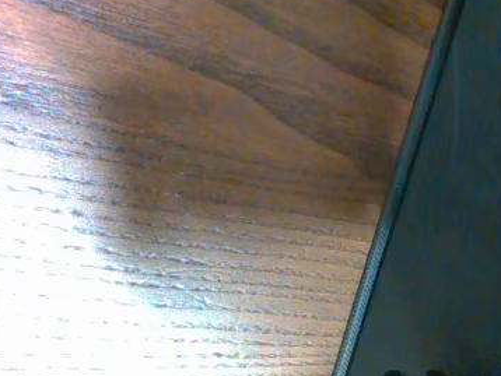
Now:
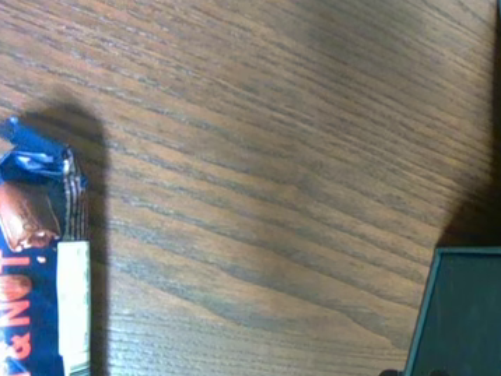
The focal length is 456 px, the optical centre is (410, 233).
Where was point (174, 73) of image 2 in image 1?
out of view
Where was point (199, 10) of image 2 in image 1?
out of view
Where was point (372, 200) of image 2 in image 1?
out of view
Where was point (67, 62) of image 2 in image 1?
out of view
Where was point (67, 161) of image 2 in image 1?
out of view
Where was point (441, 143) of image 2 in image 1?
out of view
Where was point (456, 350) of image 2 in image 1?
out of view
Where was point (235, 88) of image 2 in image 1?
out of view
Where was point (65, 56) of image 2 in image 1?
out of view
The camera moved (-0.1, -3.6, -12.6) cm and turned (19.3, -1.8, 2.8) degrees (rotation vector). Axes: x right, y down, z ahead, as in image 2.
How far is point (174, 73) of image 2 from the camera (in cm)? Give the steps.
In image 1: out of view, so can't triangulate
Depth ≈ 20.0 cm
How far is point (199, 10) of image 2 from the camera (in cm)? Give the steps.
In image 1: out of view, so can't triangulate
Depth ≈ 20.5 cm
